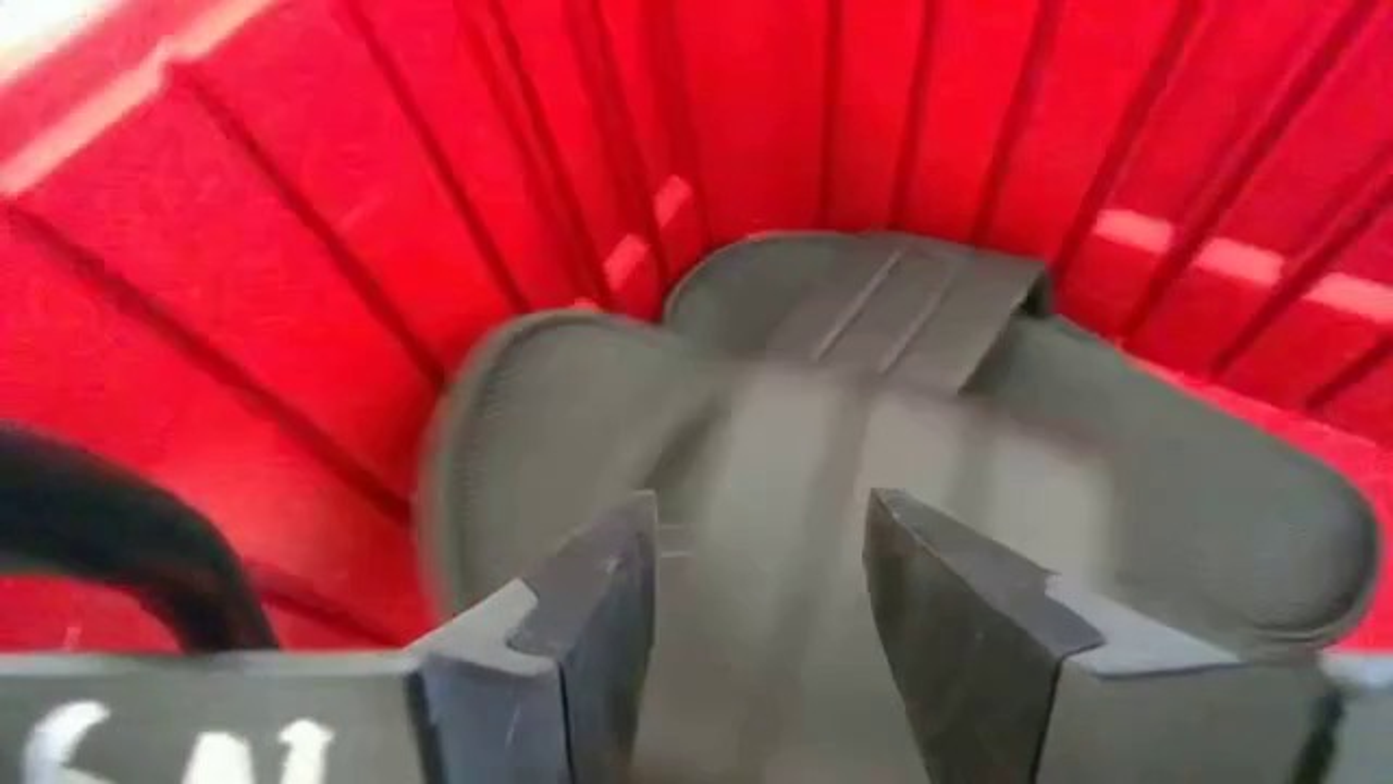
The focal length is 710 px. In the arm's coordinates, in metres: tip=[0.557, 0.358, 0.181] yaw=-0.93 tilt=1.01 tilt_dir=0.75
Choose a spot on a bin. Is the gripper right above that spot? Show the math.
Bin: at (321, 181)
Going straight down, the gripper lands at: (779, 579)
Gap right in the picture: about -0.079 m
Gap up in the picture: about 0.064 m
Picture right, in the arm's axes = (cos(yaw), sin(yaw)) = (cos(-0.93), sin(-0.93)) = (0.598, -0.802)
Picture up, in the arm's axes = (-sin(yaw), cos(yaw)) = (0.802, 0.598)
Move = gap right * picture right + gap up * picture up = -0.079 * (0.598, -0.802) + 0.064 * (0.802, 0.598) = (0.004, 0.102) m
Goal = tip + move = (0.557, 0.358) + (0.004, 0.102) = (0.561, 0.460) m
Distance to move = sqrt(0.004^2 + 0.102^2) = 0.102 m
Lined up (within 0.02 m)? 0.102 >= 0.02, so no
